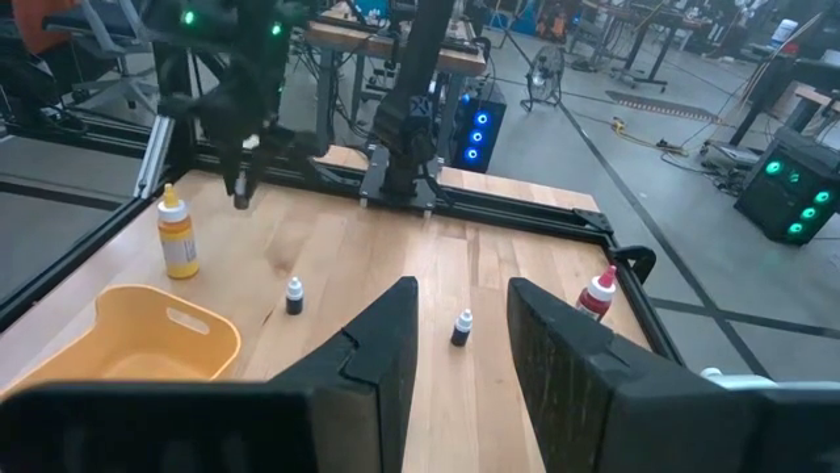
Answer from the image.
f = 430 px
**Please estimate the real-world length of the yellow bottle located at (173, 216), taking its longest visible dimension.**
Around 4.4 inches, longest side.

**the orange tray located at (155, 339) vs the small bottle located at (596, 294), which is further away**
The small bottle is further.

